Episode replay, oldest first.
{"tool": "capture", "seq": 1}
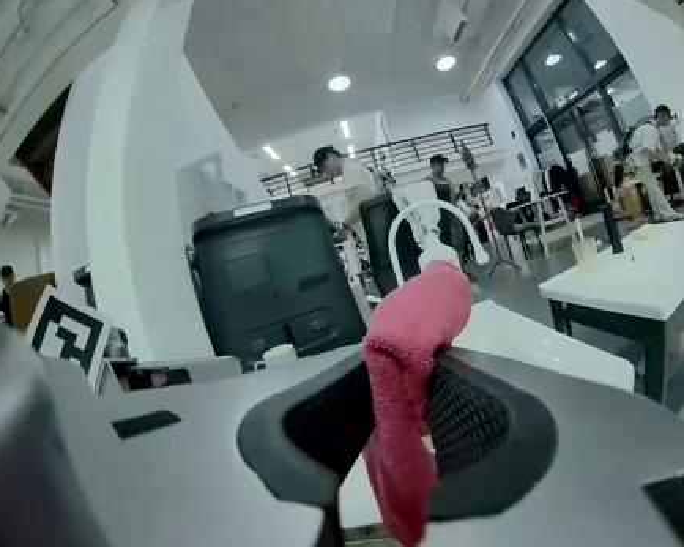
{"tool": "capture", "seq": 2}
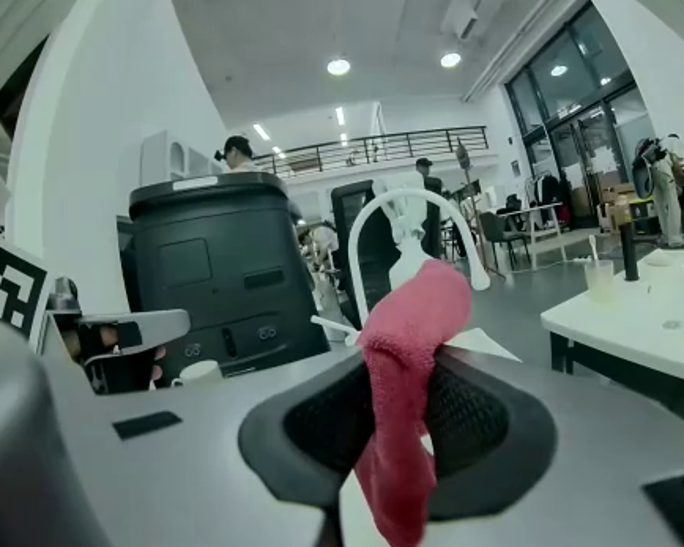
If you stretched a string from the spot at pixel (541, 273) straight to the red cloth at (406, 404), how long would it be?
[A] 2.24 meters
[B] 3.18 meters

[B]

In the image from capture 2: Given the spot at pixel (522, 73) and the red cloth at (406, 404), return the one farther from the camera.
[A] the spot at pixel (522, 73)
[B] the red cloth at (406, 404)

[A]

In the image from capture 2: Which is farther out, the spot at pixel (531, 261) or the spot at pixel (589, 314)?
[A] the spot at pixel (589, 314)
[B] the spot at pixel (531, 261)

[B]

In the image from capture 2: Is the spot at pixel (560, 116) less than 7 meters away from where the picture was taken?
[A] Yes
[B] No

[A]

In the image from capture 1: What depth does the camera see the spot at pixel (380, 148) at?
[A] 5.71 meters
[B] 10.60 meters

[A]

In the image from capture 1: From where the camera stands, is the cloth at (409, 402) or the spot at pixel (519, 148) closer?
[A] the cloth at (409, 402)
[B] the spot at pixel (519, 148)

[A]

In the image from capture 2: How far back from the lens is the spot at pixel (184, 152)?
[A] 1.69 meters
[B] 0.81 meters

[A]

